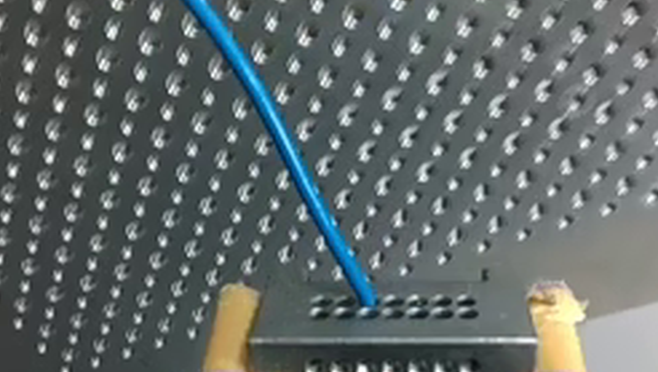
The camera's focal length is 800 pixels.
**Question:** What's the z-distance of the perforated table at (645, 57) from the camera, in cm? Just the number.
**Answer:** 32.0

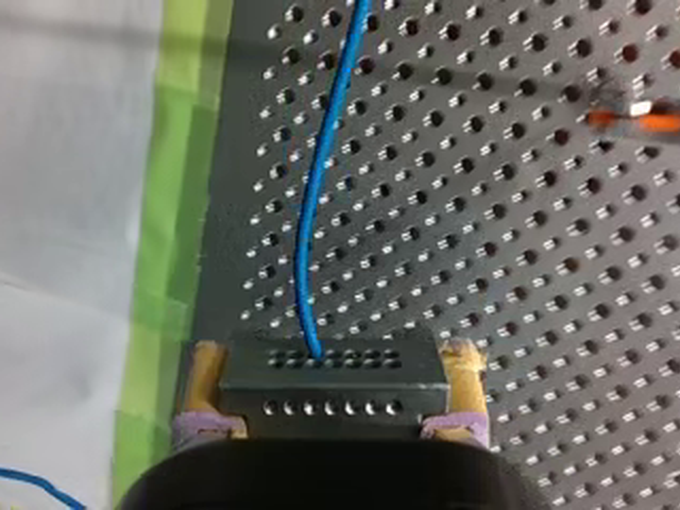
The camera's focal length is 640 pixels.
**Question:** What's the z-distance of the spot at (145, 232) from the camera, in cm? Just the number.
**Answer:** 39.1

